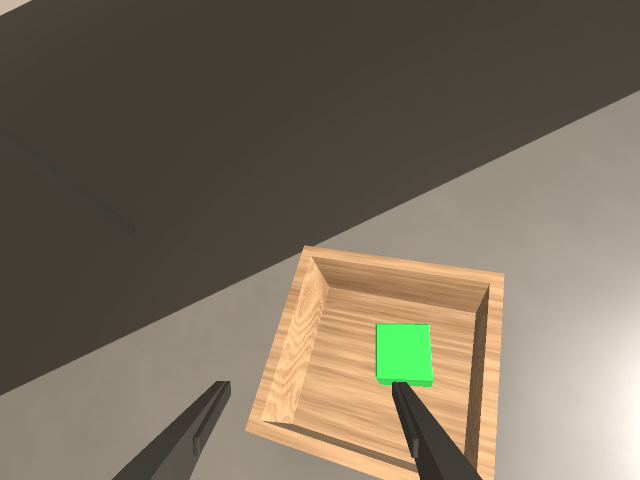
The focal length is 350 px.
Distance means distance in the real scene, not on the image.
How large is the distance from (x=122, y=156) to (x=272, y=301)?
187.5cm

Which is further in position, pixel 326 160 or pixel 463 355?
pixel 326 160

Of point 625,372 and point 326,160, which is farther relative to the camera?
point 326,160

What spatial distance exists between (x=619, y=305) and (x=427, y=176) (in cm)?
113.0

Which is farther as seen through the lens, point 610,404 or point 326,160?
point 326,160

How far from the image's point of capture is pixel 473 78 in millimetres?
1509

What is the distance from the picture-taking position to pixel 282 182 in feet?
4.869

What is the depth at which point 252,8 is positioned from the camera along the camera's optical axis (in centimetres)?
225.2

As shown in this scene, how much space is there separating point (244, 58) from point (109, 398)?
207.1cm

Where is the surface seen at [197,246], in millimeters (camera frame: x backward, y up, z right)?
(-1428, -26, -496)

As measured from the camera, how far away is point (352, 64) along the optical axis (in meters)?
1.746

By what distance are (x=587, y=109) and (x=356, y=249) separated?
1.452m

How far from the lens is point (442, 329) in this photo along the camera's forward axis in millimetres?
267

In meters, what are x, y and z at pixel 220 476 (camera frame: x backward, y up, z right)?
(-0.257, -0.173, -0.073)

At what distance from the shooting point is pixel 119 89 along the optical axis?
2.164 metres

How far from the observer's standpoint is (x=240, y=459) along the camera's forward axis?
10.22 inches

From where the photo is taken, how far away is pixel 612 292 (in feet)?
0.833

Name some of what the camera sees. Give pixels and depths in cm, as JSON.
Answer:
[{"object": "bin", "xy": [340, 360], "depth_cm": 27.3}, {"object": "cube", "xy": [403, 354], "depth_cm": 23.1}]
